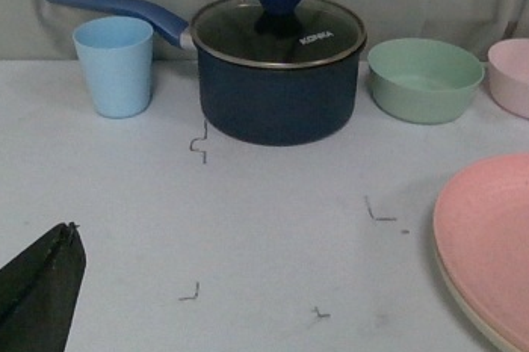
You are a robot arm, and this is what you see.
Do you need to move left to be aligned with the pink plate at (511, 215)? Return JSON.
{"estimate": false}
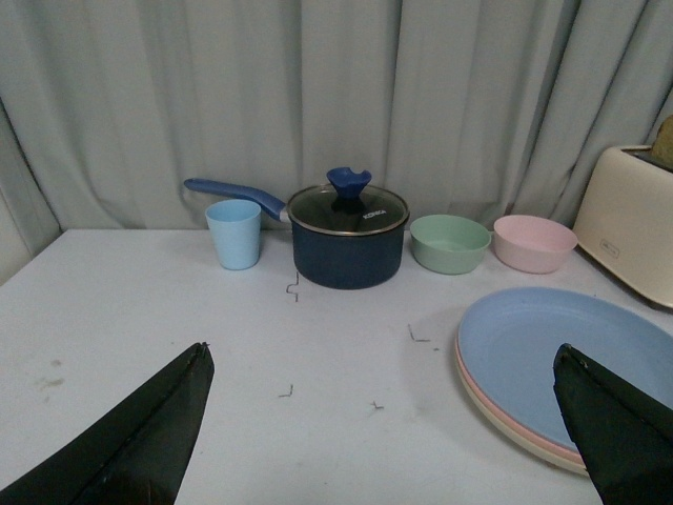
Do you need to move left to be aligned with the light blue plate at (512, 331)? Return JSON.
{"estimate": false}
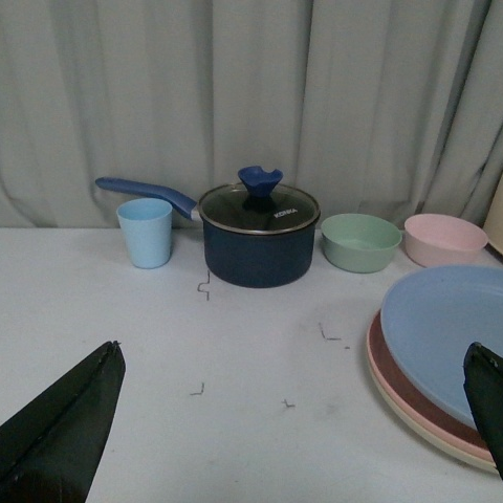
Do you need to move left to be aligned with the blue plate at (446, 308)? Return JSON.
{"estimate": false}
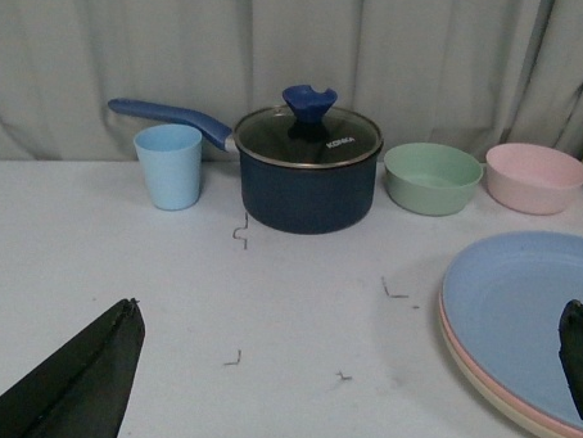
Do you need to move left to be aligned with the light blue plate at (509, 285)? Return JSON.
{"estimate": false}
